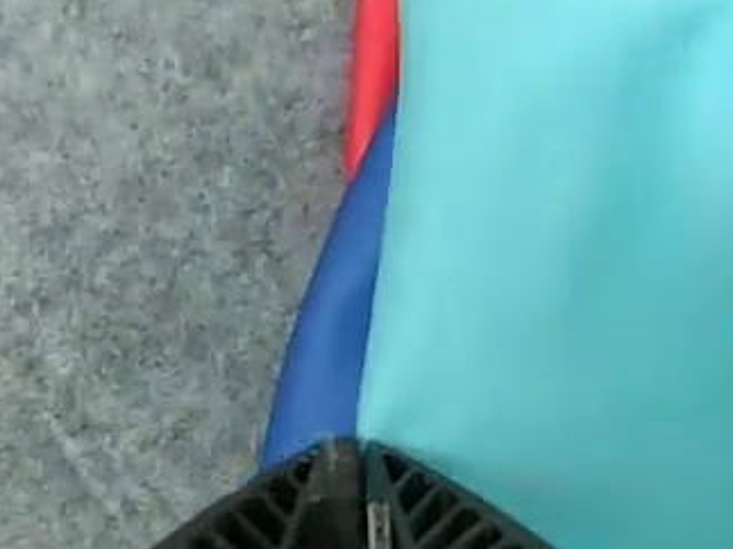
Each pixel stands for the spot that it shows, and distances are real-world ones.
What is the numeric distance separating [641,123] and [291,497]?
87 mm

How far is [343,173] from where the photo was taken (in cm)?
22.4

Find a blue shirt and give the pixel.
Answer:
(327, 314)

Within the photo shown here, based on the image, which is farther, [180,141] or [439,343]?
[180,141]

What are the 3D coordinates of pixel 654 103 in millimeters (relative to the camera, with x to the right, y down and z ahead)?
(47, -28, 167)

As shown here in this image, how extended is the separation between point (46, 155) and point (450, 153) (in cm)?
9.2

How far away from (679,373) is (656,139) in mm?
38

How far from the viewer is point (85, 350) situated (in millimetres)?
209

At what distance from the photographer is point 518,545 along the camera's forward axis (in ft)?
0.339

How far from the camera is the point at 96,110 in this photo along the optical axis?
21.8 centimetres

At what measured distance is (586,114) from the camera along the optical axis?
166mm

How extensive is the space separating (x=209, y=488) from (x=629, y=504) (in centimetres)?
9.1

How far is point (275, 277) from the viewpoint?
22.1 cm

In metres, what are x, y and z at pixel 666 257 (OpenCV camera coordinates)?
(0.048, -0.003, 0.165)

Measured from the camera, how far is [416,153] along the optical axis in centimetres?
16.5

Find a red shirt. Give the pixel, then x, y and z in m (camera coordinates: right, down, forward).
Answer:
(375,64), at (0.002, -0.043, 0.213)

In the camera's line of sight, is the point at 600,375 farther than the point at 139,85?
No

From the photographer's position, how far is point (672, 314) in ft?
0.536

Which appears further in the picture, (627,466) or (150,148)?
(150,148)
